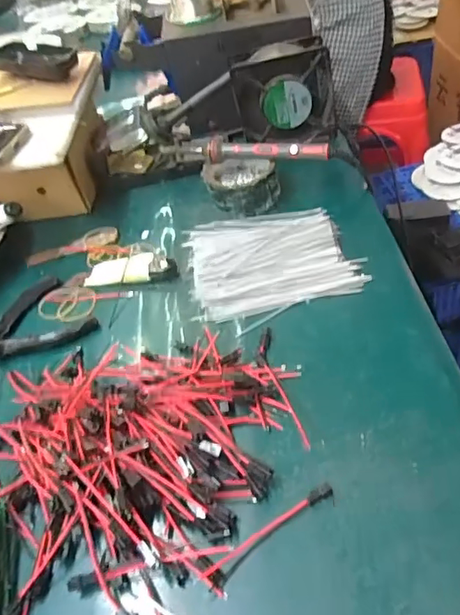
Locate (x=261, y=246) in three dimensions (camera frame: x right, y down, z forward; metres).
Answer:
(0.036, -0.063, 0.527)

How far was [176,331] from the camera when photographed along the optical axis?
0.508 m

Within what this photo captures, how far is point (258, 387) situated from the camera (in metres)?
0.417

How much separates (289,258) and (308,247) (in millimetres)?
23

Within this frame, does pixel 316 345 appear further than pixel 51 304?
No

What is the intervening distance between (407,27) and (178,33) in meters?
1.419

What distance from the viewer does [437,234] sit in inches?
36.36

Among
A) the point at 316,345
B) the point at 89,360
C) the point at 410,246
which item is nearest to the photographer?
the point at 316,345

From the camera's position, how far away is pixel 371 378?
15.26 inches

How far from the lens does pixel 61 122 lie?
60.8 centimetres

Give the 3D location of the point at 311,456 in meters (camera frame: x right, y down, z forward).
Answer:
(0.061, 0.109, 0.368)

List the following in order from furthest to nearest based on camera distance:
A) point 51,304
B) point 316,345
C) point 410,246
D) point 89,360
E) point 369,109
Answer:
point 369,109 > point 410,246 > point 51,304 > point 89,360 > point 316,345

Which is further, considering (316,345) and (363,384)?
(316,345)

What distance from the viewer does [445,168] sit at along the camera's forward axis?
1064 mm

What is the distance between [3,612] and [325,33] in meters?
1.144

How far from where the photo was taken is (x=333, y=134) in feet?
2.176

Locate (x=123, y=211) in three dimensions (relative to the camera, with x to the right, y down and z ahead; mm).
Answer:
(-124, -117, 650)

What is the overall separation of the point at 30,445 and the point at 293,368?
0.204m

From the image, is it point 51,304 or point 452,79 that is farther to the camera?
point 452,79

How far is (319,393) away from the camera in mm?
402

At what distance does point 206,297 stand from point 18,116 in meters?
0.309

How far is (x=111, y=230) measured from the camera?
0.616 meters

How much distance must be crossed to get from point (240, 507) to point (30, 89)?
0.536 meters
